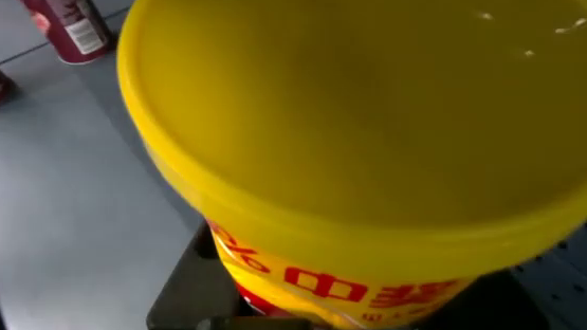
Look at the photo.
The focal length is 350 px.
| depth at the spot at (14, 249) | 28.3 centimeters |
| the spot at (83, 298) distance from lens | 25.7 centimeters |
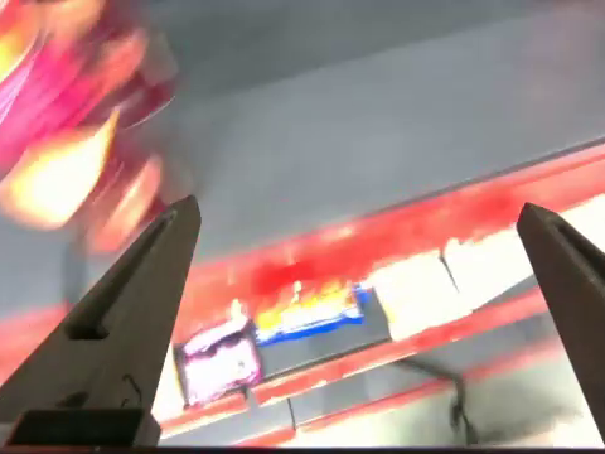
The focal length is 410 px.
| depth at the spot at (245, 255) | 25.5 centimeters |
| the spot at (246, 116) distance from lens | 31.5 centimeters |
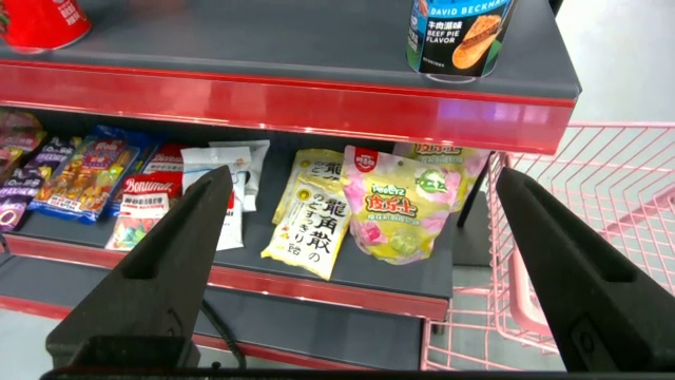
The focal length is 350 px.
| depth at the spot at (541, 44) | 26.5 centimeters |
| the spot at (55, 204) distance from lens | 68.8 centimeters |
